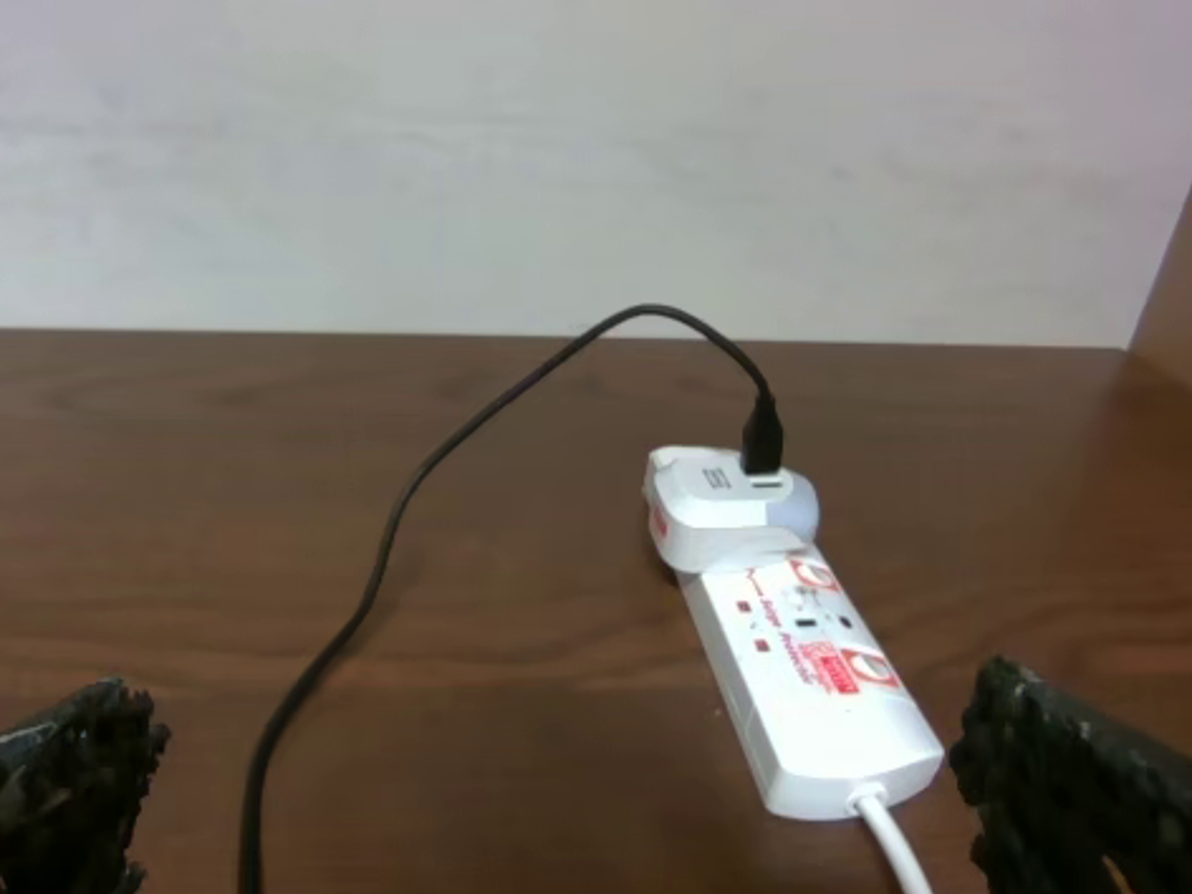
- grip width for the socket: 6 cm
